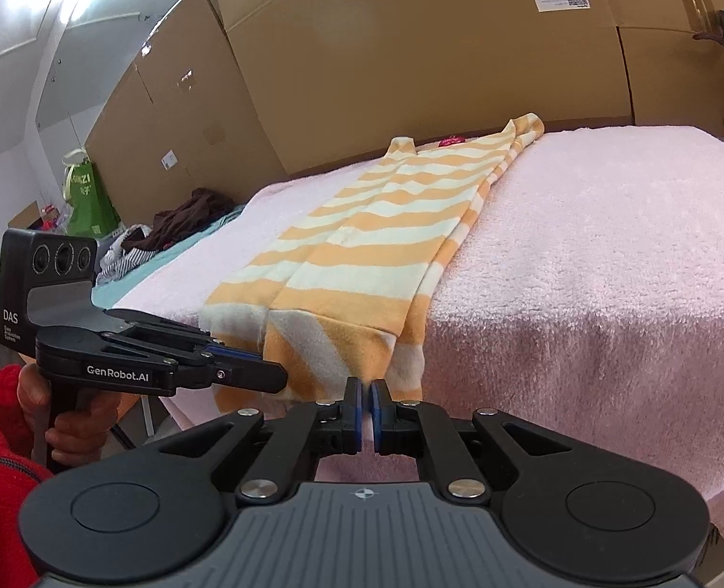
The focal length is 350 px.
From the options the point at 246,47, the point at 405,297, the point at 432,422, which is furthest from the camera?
the point at 246,47

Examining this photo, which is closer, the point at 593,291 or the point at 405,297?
the point at 593,291

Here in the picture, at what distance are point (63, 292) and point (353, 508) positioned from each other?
239mm

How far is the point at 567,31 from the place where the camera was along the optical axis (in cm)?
33.1

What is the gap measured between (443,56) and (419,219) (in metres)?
0.376

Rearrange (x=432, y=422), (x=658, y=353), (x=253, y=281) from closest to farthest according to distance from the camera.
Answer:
(x=432, y=422) < (x=658, y=353) < (x=253, y=281)

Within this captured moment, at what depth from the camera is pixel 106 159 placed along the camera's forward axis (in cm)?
103.4

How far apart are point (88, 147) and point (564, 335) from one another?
1657 millimetres

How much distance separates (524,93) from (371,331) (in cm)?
47.7

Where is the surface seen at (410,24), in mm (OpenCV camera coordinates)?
(74, -419, 429)

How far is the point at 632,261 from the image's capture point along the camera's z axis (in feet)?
0.448

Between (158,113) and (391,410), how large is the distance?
1043mm

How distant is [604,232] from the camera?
16.7cm

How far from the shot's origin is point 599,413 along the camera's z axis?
13.8 centimetres

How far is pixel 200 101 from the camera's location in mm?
702

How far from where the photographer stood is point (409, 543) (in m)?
0.040

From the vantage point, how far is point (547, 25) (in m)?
0.340

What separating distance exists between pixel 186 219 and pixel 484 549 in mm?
902

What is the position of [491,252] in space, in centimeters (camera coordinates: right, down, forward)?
(7.5, -2.4, 19.4)

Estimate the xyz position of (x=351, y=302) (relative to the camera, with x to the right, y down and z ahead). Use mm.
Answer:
(-6, 5, 184)

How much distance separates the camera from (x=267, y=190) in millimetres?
696

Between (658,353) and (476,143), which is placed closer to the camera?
(658,353)

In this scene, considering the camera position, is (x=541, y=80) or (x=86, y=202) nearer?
(x=541, y=80)
